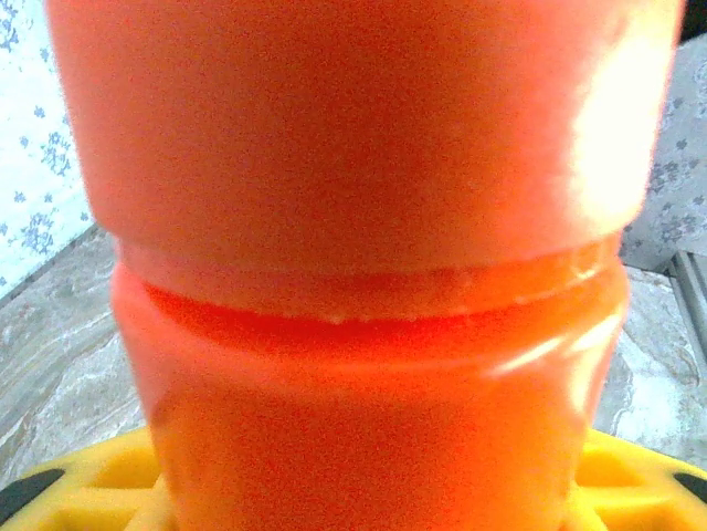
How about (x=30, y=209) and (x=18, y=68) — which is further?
(x=30, y=209)

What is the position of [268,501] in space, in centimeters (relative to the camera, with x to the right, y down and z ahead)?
(-1.1, 2.8, 5.1)

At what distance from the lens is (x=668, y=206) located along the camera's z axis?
58.1 centimetres

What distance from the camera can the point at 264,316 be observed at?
48 mm

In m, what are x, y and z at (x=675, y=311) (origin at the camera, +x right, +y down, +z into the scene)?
(0.387, 0.055, 0.523)

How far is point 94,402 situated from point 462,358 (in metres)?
0.415

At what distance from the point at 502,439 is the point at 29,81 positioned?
52.6cm

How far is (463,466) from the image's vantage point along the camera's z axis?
0.162 feet

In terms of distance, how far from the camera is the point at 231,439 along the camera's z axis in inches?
1.92

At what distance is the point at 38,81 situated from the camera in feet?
1.368

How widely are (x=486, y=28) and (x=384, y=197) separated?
17 millimetres

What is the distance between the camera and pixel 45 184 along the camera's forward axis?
17.88 inches

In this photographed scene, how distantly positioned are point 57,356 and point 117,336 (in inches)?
2.00

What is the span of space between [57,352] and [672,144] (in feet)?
2.361

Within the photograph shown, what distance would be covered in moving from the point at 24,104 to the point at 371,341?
20.17 inches

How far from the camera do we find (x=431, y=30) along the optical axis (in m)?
0.036

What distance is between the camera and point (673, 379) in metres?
0.448

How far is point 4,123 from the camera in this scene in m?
0.397

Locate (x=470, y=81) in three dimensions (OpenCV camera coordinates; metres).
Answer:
(0.010, -0.016, 0.038)

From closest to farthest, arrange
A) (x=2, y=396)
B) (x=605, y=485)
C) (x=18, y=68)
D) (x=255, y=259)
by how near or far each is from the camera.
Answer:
(x=255, y=259)
(x=605, y=485)
(x=2, y=396)
(x=18, y=68)

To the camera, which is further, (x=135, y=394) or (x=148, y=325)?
(x=135, y=394)

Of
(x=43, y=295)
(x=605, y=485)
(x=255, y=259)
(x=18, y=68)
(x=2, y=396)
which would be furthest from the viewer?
(x=43, y=295)

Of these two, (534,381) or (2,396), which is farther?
(2,396)
